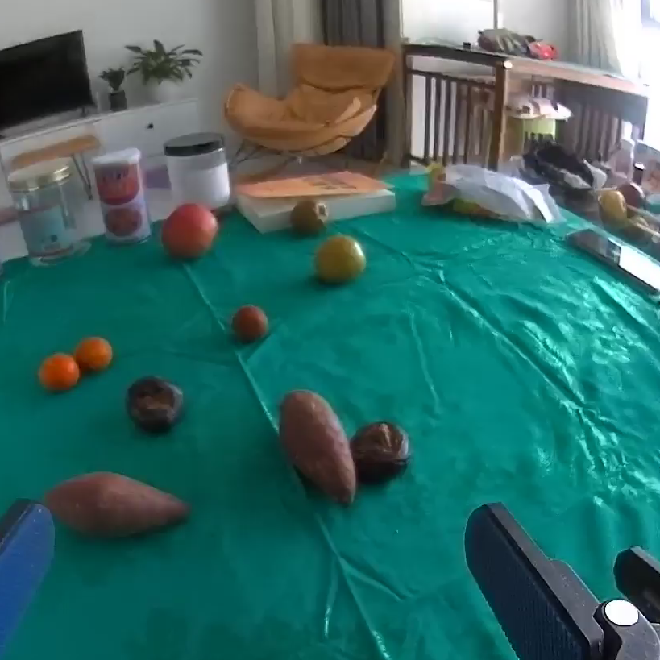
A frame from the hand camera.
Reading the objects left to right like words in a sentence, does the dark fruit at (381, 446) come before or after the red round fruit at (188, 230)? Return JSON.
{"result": "after"}
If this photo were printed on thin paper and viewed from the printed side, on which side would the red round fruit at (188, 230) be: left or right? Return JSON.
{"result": "left"}
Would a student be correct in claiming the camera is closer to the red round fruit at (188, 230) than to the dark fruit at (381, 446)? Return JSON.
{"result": "no"}
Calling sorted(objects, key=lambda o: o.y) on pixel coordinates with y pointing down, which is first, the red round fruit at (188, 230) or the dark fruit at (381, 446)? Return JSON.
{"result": "the red round fruit"}
